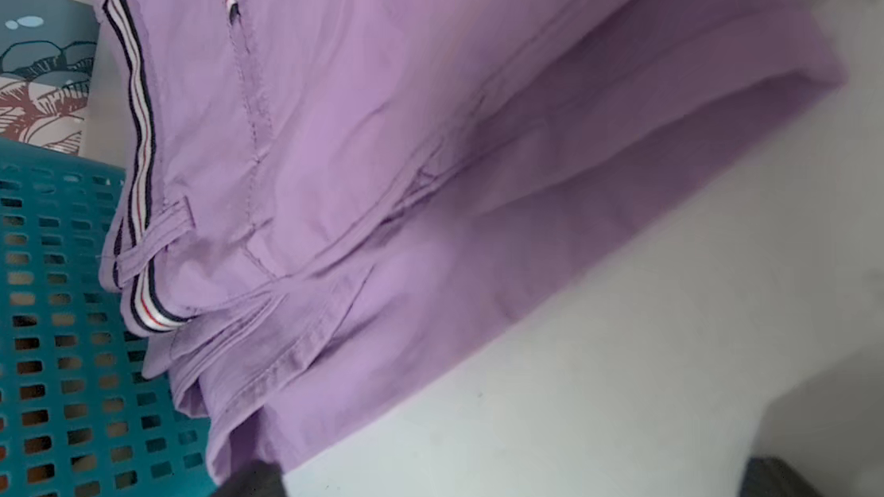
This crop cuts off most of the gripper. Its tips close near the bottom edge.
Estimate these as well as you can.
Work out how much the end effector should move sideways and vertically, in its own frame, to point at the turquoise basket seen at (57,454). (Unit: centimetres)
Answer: left by 17.0, down by 8.9
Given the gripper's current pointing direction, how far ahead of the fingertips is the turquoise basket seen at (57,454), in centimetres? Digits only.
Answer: 7.4
